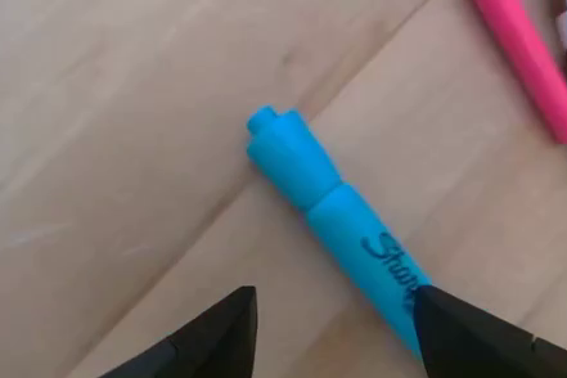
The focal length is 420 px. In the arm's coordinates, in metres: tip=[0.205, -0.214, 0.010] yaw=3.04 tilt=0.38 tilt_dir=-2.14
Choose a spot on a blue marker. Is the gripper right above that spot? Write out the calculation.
Blue marker: pixel (324, 211)
Going straight down, the gripper lands at: (325, 298)
Gap right in the picture ≈ -0.004 m
Gap up in the picture ≈ 0.026 m
Picture right, in the arm's axes = (cos(yaw), sin(yaw)) = (cos(3.04), sin(3.04)) = (-0.995, 0.101)
Picture up, in the arm's axes = (-sin(yaw), cos(yaw)) = (-0.101, -0.995)
Move = gap right × picture right + gap up × picture up = -0.004 × (-0.995, 0.101) + 0.026 × (-0.101, -0.995) = (0.001, -0.026) m
Target = tip + move = (0.205, -0.214) + (0.001, -0.026) = (0.206, -0.240) m
Distance to move = √(0.001² + (-0.026)²) = 0.026 m
Lined up (within 0.02 m)? 0.026 ≥ 0.02, so no
